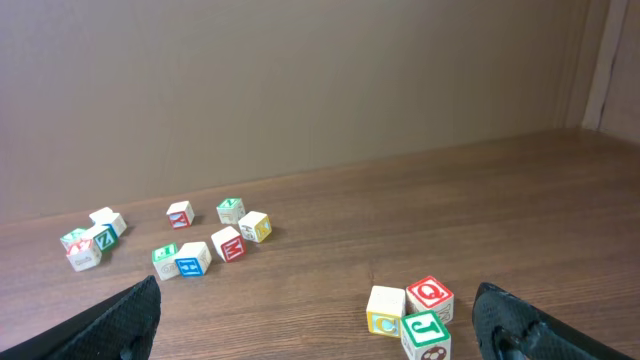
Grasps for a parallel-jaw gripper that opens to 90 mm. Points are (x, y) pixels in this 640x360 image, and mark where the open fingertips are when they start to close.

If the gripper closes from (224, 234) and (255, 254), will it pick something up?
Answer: Yes

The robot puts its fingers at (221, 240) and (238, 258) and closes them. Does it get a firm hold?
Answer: Yes

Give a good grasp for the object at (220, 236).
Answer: [[213, 247], [247, 252]]

